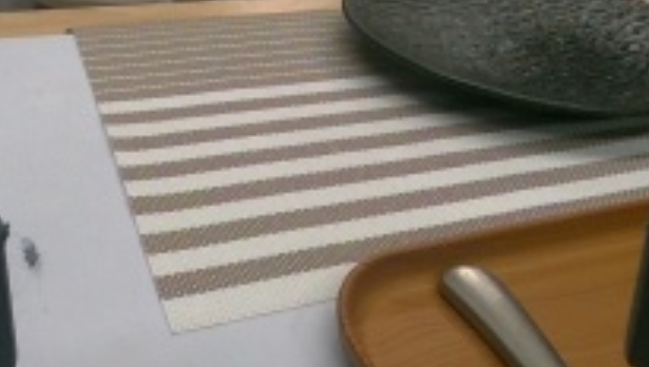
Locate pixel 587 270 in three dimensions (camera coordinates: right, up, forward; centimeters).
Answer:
(9.1, -3.1, 25.1)

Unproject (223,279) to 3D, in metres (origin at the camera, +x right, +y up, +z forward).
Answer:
(-0.034, -0.032, 0.225)

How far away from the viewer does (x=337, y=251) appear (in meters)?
0.246

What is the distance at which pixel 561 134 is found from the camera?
0.341 metres

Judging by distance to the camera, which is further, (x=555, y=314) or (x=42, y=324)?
(x=555, y=314)

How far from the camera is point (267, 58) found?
37.8 cm

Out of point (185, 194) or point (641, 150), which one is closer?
point (185, 194)

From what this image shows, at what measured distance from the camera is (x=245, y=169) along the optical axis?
28.2 centimetres

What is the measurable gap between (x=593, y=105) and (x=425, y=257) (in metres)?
0.143

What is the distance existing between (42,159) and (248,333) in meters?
0.124

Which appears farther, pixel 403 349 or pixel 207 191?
pixel 207 191

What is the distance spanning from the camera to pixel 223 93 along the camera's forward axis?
335 mm

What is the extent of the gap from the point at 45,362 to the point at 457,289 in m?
0.128

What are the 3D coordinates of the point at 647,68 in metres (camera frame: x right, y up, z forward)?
(0.171, 0.062, 0.391)

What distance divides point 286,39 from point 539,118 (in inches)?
5.78

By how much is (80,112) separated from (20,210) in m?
0.076

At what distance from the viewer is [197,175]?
0.897 ft

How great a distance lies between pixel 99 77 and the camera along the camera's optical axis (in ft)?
1.100

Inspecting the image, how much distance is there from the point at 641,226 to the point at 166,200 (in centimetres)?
18.1

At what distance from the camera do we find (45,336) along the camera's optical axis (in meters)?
0.194

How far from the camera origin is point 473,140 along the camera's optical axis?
0.326 m

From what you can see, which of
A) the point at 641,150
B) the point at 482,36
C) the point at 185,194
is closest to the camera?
the point at 185,194

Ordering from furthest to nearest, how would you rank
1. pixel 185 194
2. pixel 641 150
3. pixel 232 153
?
pixel 641 150, pixel 232 153, pixel 185 194
